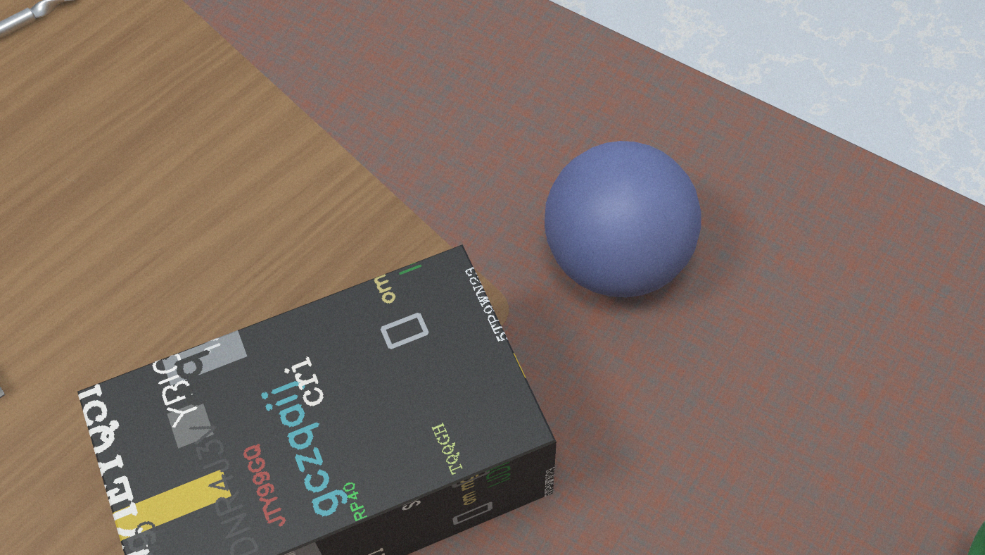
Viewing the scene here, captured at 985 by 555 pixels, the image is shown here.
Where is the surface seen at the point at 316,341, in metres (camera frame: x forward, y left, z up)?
(0.478, 0.068, -0.024)

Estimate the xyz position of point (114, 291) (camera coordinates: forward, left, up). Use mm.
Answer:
(561, 170, -6)

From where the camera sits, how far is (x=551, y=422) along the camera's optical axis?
0.53 meters

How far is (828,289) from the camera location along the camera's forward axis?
0.55 m

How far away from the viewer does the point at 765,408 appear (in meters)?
0.53

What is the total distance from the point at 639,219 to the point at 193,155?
8.84 inches

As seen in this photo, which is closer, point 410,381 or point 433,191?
point 410,381

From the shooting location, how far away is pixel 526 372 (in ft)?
1.77

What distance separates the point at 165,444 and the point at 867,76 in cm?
136.6

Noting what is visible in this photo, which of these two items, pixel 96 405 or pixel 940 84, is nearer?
pixel 96 405

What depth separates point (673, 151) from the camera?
0.59 meters

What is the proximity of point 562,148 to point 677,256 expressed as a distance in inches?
4.07

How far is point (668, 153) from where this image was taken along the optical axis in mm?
589

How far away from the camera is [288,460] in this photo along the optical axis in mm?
457

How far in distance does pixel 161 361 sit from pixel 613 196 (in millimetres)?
188

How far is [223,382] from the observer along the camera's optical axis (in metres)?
0.47

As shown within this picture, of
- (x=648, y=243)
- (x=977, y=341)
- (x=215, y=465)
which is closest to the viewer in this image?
(x=215, y=465)
